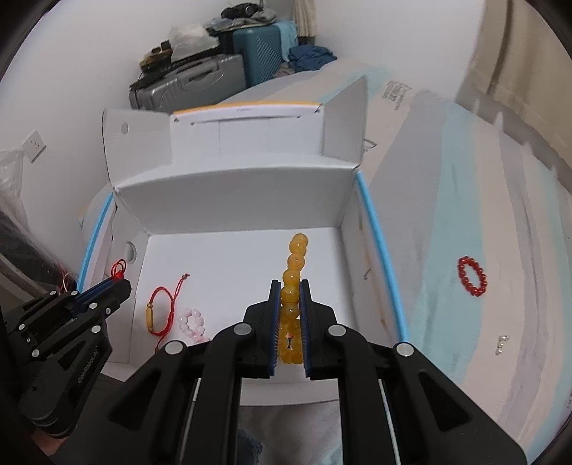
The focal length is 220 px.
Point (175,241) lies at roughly 0.32 m from the camera.
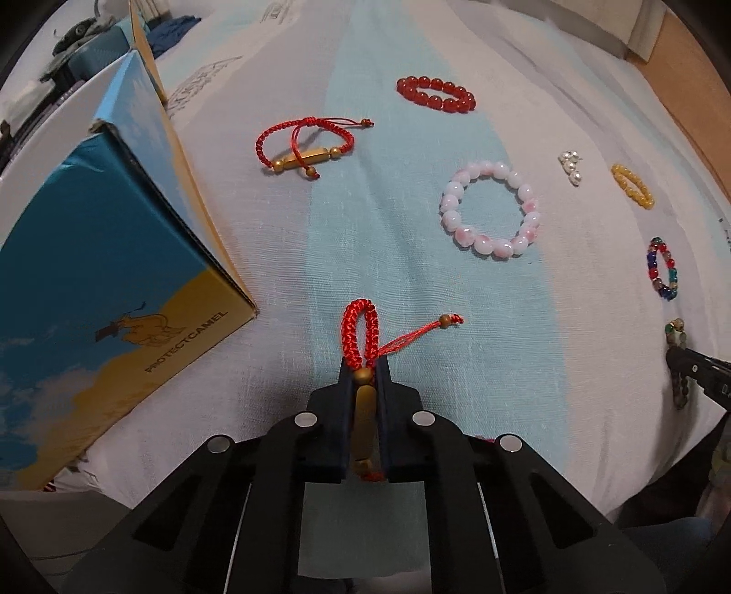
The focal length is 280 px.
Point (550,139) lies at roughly 0.19 m from the camera.
